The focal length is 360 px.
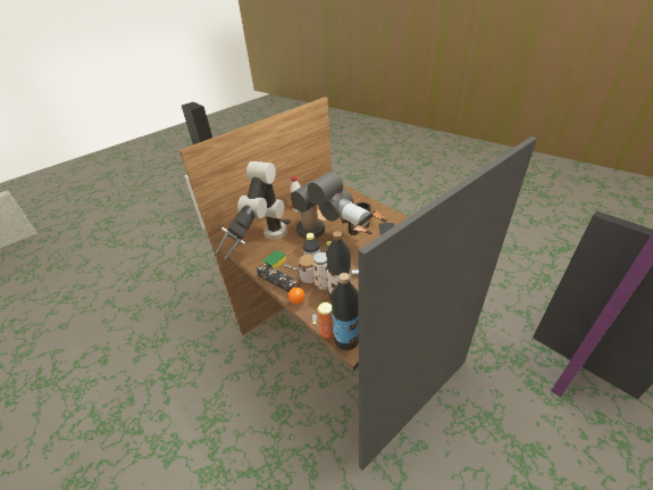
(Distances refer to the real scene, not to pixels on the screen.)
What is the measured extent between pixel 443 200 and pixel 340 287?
0.38m

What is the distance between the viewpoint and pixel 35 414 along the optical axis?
6.370 ft

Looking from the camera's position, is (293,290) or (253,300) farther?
(253,300)

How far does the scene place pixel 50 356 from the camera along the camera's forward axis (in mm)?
2238

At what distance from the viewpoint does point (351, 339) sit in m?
1.22

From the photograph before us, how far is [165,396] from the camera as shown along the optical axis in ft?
6.53

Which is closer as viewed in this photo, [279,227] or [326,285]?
[326,285]

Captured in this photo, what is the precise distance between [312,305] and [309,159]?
3.007ft

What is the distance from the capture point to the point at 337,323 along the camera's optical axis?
3.853 ft

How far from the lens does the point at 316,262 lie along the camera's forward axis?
4.568ft

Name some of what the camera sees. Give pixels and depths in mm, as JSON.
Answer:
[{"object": "bottle", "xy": [337, 260], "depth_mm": 1274}, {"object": "jar", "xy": [307, 268], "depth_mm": 1461}, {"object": "can", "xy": [325, 320], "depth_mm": 1231}]

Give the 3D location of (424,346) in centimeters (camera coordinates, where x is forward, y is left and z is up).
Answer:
(143.5, -38.1, -39.5)

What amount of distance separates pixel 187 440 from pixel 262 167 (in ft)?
4.61

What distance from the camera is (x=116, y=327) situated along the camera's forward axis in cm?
239.0

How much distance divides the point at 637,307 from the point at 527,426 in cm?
73.2

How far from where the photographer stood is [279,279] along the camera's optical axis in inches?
58.58

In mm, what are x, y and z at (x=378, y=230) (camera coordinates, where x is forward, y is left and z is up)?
(1769, -251, 71)
